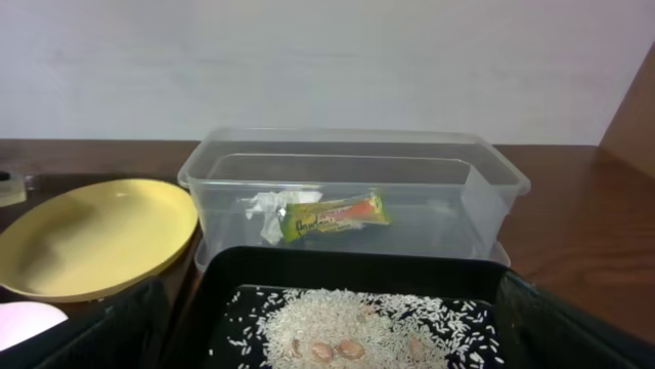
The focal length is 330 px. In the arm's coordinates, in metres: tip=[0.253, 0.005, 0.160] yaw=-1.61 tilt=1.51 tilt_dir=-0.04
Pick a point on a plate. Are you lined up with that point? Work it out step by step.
Plate: at (100, 237)
Where the gripper would land if lowered straight down: below the picture
Offset right in the picture ≈ -0.251 m
Offset up in the picture ≈ 0.226 m
Picture right, in the arm's axes = (cos(yaw), sin(yaw)) = (cos(-1.61), sin(-1.61)) = (-0.039, -0.999)
Picture up, in the arm's axes = (-sin(yaw), cos(yaw)) = (0.999, -0.039)
Move = offset right × picture right + offset up × picture up = -0.251 × (-0.039, -0.999) + 0.226 × (0.999, -0.039) = (0.236, 0.242) m
Goal = tip + move = (0.253, 0.005) + (0.236, 0.242) = (0.489, 0.247) m
Length of the move = √(0.236² + 0.242²) = 0.338 m
Lined up (within 0.02 m)? 0.338 ≥ 0.02, so no
